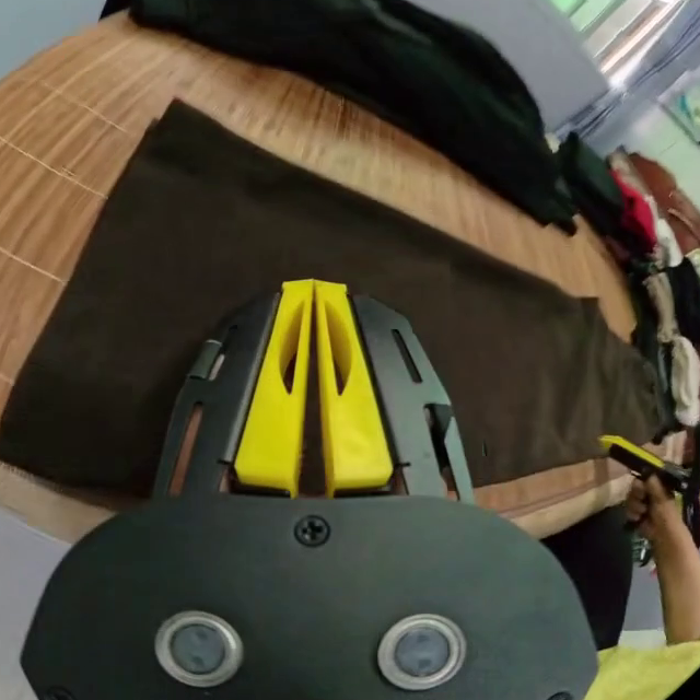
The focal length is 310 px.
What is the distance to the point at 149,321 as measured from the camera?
0.627 feet

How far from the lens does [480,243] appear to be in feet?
1.62

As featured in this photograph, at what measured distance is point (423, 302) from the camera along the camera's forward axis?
0.35 metres

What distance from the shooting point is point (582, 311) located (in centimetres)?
56.6

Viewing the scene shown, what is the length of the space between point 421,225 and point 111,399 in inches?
15.31

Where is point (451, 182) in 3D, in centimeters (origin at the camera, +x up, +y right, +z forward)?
(30.9, 20.4, 51.7)

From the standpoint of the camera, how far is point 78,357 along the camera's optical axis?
15.9 centimetres

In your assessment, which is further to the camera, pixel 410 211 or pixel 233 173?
pixel 410 211

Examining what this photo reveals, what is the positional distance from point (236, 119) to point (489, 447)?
0.51 metres

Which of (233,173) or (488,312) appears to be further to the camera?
(488,312)

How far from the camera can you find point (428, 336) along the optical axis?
1.101 ft

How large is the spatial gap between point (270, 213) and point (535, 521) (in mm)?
550

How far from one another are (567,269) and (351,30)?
781 mm

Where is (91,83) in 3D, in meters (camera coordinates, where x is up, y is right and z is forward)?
(0.283, -0.283, 0.169)

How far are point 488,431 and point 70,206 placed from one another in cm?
48.6

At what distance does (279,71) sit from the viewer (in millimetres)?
368

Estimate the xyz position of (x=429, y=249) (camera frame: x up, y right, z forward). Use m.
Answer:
(0.125, 0.105, 0.378)

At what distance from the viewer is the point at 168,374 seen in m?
0.19

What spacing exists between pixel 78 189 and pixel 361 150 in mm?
393

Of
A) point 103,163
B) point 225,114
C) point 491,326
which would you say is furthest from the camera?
point 491,326

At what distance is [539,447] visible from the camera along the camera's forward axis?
0.40m

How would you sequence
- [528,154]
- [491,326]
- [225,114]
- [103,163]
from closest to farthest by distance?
[103,163]
[225,114]
[491,326]
[528,154]

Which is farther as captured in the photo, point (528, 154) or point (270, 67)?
point (528, 154)
